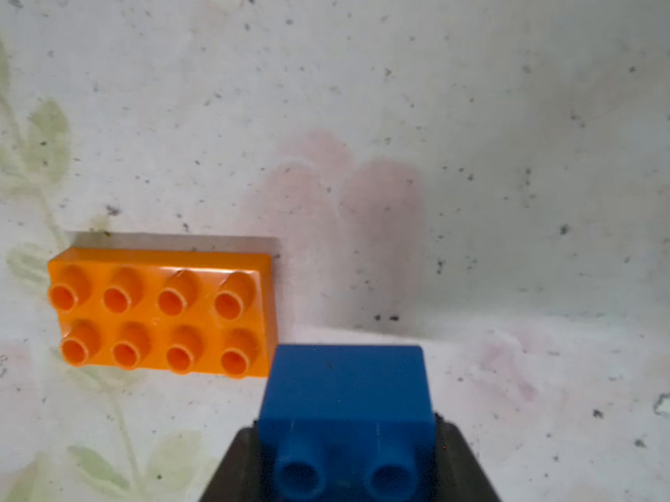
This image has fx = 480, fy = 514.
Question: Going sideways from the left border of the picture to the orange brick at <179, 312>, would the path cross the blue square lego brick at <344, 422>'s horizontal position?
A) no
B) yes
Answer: A

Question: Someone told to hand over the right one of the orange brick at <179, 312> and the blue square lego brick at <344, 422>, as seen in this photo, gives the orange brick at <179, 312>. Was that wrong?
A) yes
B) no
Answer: A

